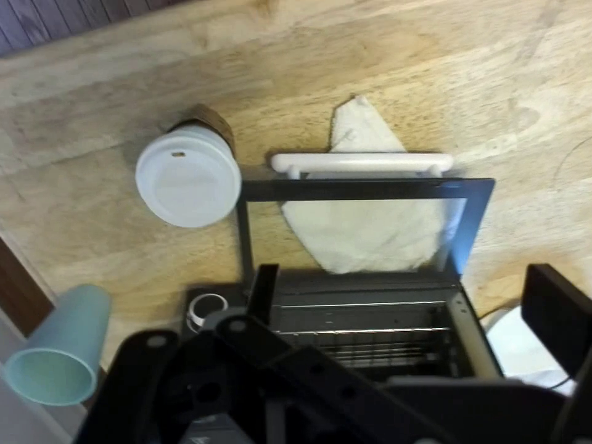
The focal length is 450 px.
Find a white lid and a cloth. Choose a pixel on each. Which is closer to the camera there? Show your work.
White lid: pixel (187, 167), depth ≈ 38.2 cm
Cloth: pixel (360, 235), depth ≈ 55.2 cm
Compare the depths: 38.2 < 55.2
Closer to the camera: white lid
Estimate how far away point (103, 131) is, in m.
0.482
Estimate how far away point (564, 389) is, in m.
0.760
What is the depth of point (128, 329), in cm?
62.8
